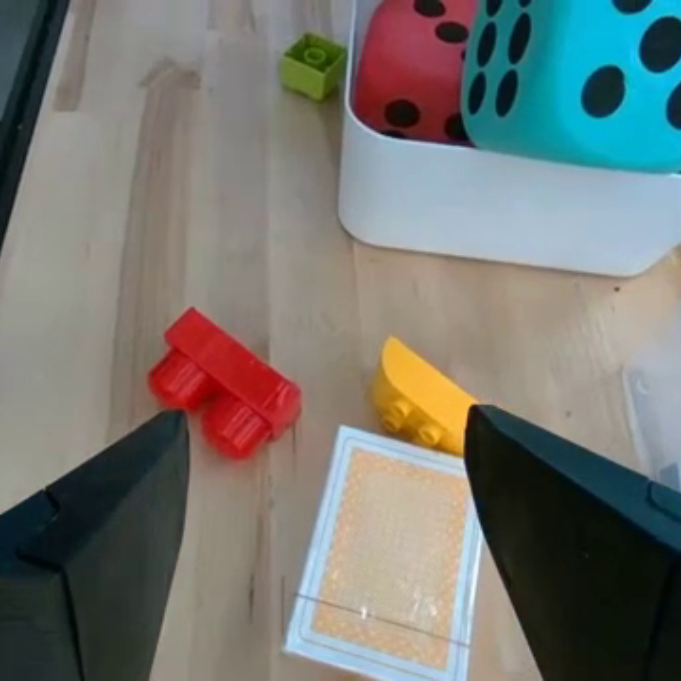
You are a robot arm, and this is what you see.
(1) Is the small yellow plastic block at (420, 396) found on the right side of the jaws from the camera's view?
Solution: yes
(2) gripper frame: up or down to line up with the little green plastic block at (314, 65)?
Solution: up
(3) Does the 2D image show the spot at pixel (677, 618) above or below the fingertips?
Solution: below
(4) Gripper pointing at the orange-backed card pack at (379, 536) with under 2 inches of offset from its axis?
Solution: no
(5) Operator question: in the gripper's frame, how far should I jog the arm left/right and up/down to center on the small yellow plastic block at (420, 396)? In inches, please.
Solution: 1.9 inches right, 2.3 inches down
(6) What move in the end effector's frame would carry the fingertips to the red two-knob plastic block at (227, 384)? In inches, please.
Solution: 1.3 inches left, 2.1 inches down, 5.4 inches forward
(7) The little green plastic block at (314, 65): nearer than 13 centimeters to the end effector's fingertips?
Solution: no
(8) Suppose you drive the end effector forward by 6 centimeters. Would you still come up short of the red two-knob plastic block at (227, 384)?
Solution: yes
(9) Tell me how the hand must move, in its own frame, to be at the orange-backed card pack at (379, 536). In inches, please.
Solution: 1.1 inches right, 4.1 inches down, 4.1 inches forward
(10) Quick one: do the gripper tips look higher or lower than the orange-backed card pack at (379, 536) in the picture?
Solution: higher
